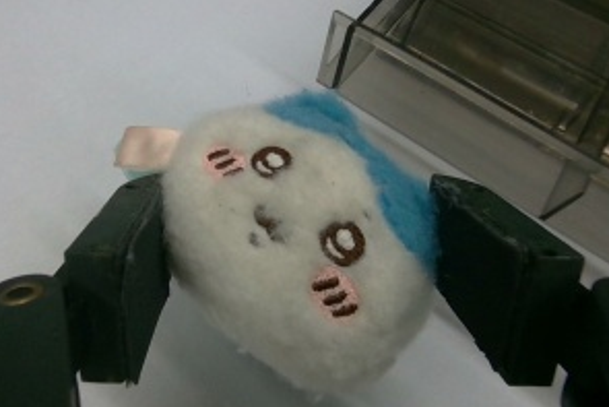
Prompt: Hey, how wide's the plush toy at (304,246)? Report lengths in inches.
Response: 1.7

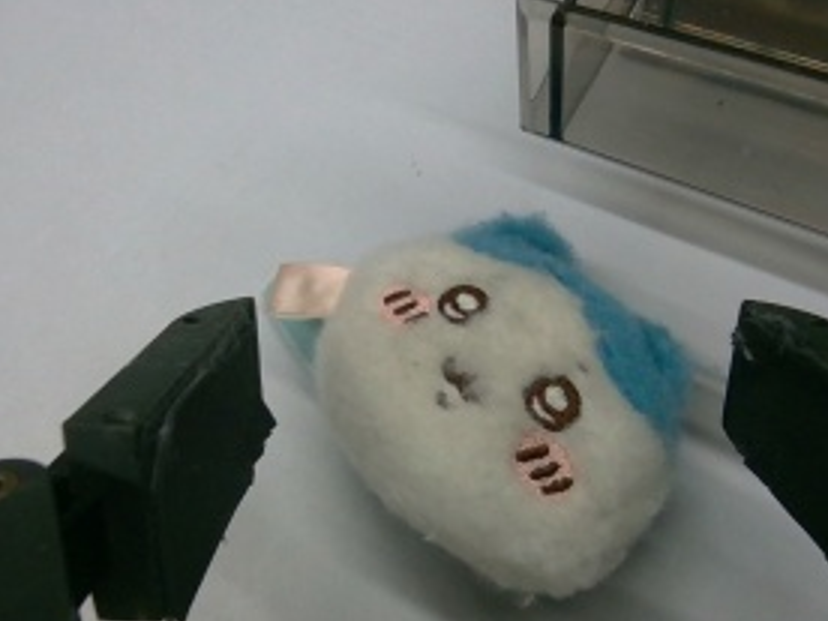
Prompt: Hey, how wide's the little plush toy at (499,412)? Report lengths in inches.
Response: 2.5

